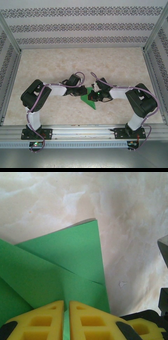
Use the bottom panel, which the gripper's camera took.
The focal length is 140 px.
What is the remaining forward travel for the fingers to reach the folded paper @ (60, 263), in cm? 1.0 centimetres
